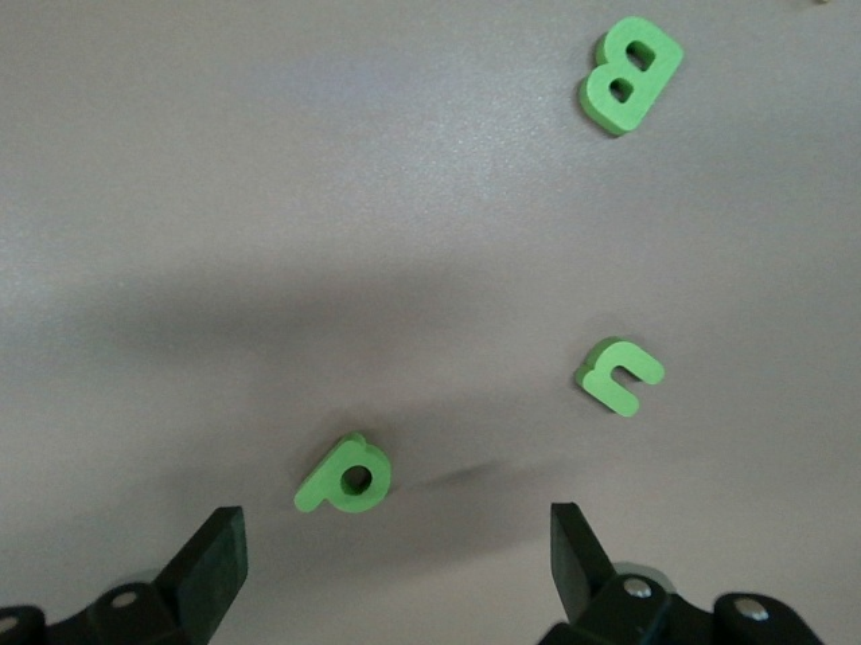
Q1. Say whether the small green letter seen at (620, 90) is less than 8.4 cm from the pincer tips.
a) No
b) Yes
A1. a)

